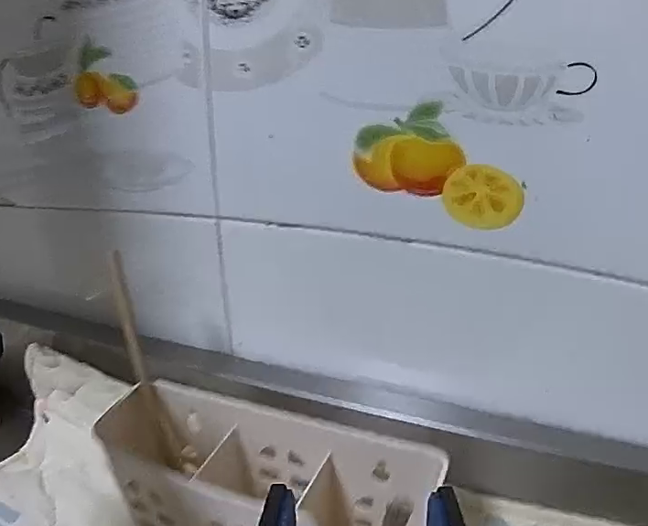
(1) Out of pixel [58, 515] and pixel [439, 198], which one is the farther away?
Solution: Pixel [58, 515].
(2) Let me know the depth of pixel [44, 456].
Solution: Roughly 45.2 centimetres.
(3) i need the depth for pixel [190, 517]
Solution: Roughly 27.5 centimetres.
(4) I want to know how far pixel [44, 456] is from pixel [190, 517].
Solution: Roughly 26.0 centimetres.
(5) Tell me whether pixel [13, 280] is closer to the camera than pixel [384, 236].
Solution: No.
